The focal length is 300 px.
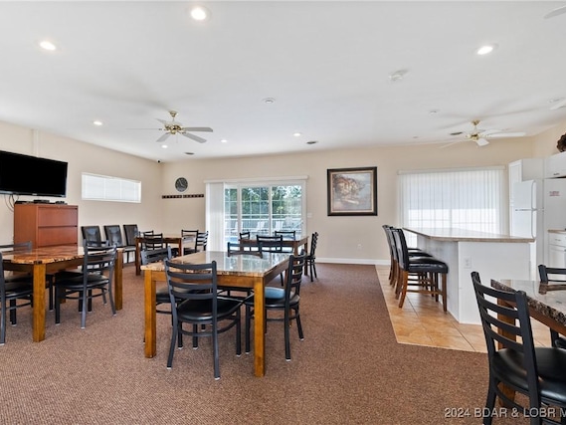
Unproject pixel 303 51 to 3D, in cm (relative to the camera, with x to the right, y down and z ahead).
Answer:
(19, -152, 282)

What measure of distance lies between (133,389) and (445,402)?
2.04 metres

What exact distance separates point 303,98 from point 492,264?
9.59 feet

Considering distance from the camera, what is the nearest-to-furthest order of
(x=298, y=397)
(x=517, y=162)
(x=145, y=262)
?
(x=298, y=397), (x=145, y=262), (x=517, y=162)

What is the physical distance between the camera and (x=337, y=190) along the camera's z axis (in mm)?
7228

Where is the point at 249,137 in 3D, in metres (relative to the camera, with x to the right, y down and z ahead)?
(-0.68, -1.47, 5.83)

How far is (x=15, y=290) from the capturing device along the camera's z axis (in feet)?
9.18

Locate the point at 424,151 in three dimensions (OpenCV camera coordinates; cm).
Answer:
(312, -134, 675)

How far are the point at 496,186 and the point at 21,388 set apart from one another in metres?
7.78

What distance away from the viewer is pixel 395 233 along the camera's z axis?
423cm

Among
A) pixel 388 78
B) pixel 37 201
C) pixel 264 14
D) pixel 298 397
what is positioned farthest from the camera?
pixel 37 201

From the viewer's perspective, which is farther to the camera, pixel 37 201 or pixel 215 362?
pixel 37 201

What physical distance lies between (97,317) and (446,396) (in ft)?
11.4

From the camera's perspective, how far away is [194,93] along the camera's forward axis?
3671 millimetres

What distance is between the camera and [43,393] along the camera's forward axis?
1.91 m

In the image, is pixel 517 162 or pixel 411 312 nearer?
pixel 411 312

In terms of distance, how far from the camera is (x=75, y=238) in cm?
510

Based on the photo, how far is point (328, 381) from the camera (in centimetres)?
212

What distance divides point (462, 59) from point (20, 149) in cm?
655

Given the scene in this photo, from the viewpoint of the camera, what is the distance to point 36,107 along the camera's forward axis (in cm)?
402

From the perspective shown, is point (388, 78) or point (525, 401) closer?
point (525, 401)

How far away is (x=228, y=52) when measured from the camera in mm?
2782

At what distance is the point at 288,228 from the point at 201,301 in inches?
205
